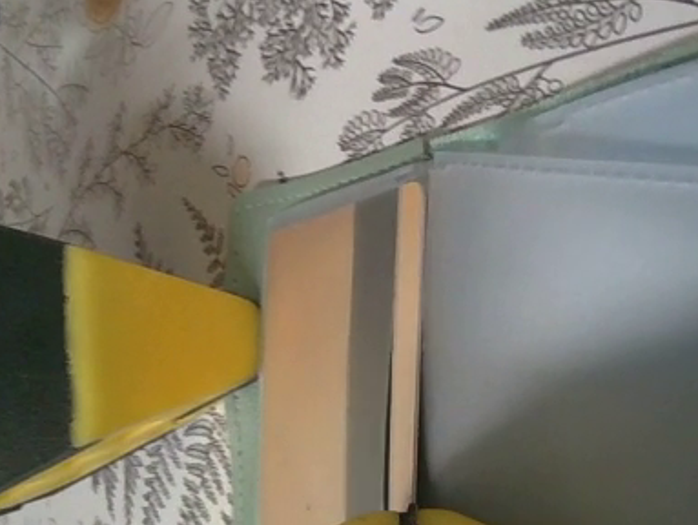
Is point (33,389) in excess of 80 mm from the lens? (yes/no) Yes
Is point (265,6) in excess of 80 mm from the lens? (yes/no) Yes
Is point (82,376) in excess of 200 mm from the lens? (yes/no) No
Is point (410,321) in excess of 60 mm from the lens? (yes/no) Yes
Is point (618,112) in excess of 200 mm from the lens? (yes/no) No
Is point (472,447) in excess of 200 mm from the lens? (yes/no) No
